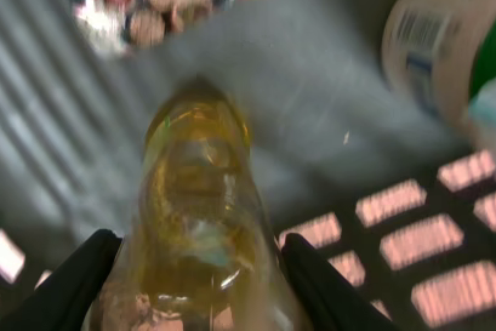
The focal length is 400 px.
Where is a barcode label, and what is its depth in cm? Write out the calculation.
Pixel: (421, 29)
Opposite edges: (414, 50), (427, 10)
Apparent size = sqrt((427 - 414)**2 + (50 - 10)**2) = 42 px
True size ~ 1.3 cm
Distance from the camera = focal length * true size / apparent size = 400 * 1.3 / 42 = 12.4 cm
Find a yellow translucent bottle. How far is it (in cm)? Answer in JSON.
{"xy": [194, 280], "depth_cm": 7.3}
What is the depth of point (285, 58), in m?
0.17
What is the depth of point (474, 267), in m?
0.13
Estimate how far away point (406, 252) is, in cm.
14.2
